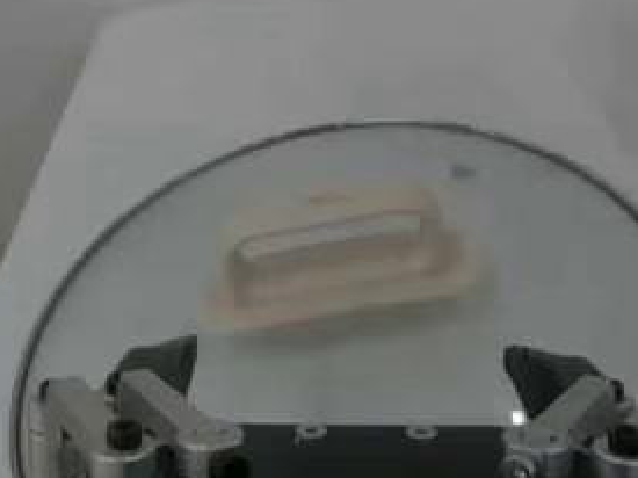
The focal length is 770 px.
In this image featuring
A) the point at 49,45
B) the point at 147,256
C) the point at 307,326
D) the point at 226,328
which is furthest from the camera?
the point at 49,45

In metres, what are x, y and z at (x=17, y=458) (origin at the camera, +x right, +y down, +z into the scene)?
(-0.115, 0.083, 0.297)

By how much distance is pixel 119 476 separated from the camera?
147mm

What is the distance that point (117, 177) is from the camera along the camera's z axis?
429 mm

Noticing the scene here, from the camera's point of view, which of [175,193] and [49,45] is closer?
[175,193]

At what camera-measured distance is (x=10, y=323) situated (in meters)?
0.356

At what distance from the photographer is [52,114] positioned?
2.178 feet

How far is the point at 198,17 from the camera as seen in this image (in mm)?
568

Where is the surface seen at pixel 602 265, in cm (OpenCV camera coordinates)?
(11.9, 1.1, 32.4)

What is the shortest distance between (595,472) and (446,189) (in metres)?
0.231

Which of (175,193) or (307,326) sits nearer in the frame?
(307,326)

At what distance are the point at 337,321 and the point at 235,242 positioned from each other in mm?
59

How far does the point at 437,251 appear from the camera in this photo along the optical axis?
293mm

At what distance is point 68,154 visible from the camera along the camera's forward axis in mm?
453

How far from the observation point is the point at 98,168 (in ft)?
1.436

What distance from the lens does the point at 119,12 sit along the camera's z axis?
602 millimetres

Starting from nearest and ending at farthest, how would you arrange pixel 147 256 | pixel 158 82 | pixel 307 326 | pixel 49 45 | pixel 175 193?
pixel 307 326, pixel 147 256, pixel 175 193, pixel 158 82, pixel 49 45

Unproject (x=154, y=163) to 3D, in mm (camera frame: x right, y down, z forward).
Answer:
(-94, -43, 433)

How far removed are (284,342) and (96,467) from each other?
166 millimetres

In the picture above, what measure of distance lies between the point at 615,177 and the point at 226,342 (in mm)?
202

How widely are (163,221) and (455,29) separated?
24.1 centimetres

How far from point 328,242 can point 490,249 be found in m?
0.091

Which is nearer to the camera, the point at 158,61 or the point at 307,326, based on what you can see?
the point at 307,326
